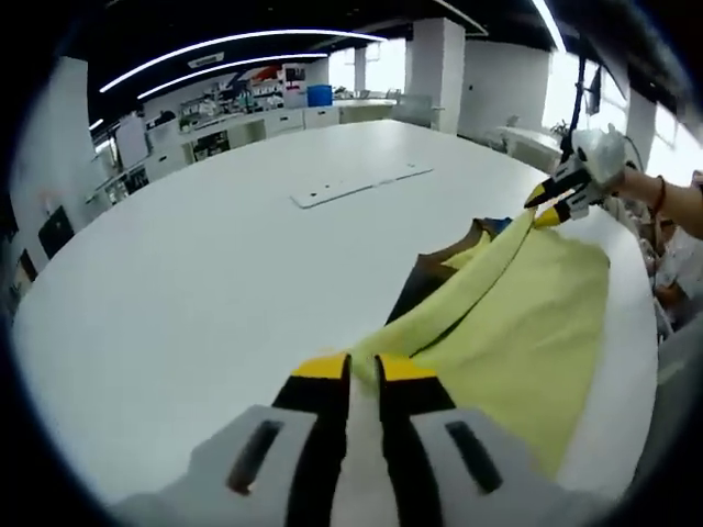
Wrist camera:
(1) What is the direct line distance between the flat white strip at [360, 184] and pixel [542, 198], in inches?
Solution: 12.0 inches
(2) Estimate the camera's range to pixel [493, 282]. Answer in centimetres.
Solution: 20.5 centimetres
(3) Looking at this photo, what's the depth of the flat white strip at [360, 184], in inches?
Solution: 14.9 inches
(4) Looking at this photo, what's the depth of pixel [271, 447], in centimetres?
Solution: 4.6 centimetres
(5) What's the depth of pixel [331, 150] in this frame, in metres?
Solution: 0.546 metres
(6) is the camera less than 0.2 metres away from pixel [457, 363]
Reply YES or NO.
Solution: YES
